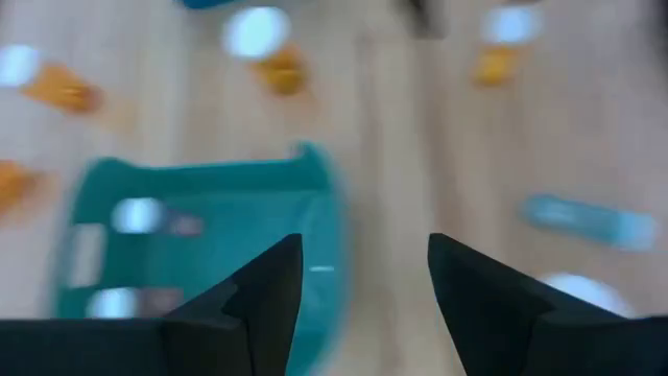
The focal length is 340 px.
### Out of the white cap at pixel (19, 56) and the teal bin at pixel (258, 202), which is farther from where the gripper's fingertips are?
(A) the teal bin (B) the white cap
(B)

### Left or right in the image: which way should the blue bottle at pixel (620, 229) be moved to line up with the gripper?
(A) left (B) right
(A)

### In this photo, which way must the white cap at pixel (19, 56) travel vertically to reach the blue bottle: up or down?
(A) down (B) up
(A)

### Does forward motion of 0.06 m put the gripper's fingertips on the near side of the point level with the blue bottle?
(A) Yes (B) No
(A)

